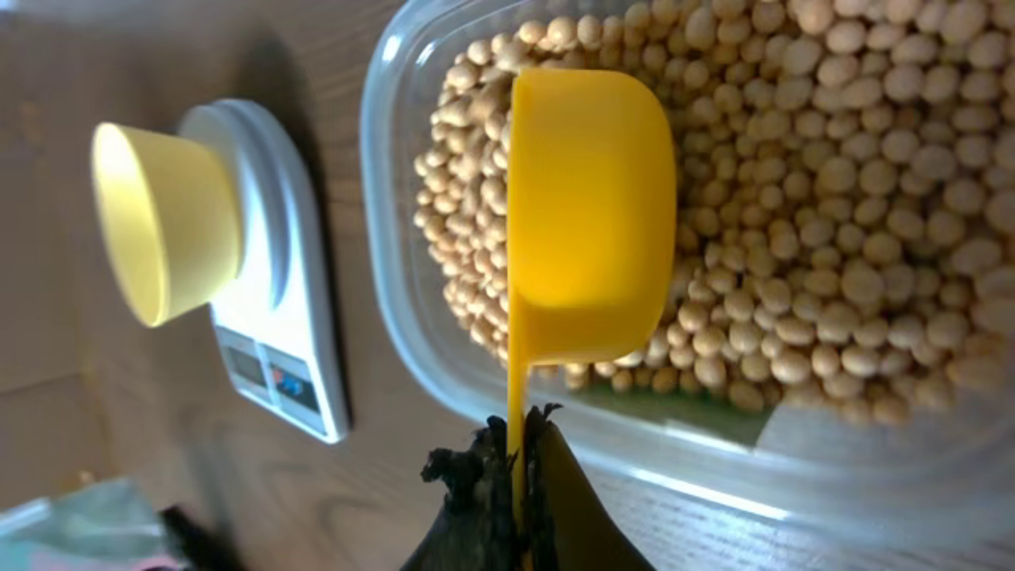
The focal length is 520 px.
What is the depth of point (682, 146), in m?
0.120
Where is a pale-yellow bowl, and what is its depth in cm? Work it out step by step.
Location: (167, 203)
Opposite edges: (156, 133), (184, 311)
Apparent size = sqrt((184 - 156)^2 + (311 - 133)^2) = 180 px
Actual size ≈ 10.0 cm
Depth = focal length * actual size / apparent size = 520 * 10.0 / 180 = 28.9 cm
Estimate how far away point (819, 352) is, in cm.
10.7
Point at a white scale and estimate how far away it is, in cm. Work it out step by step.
Location: (270, 308)
Opposite edges: (235, 101), (293, 424)
Apparent size = sqrt((293 - 235)^2 + (424 - 101)^2) = 328 px
Actual size ≈ 21.8 cm
Depth = focal length * actual size / apparent size = 520 * 21.8 / 328 = 34.6 cm
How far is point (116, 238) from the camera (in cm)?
33.9
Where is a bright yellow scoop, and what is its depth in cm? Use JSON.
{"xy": [593, 164], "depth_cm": 9.9}
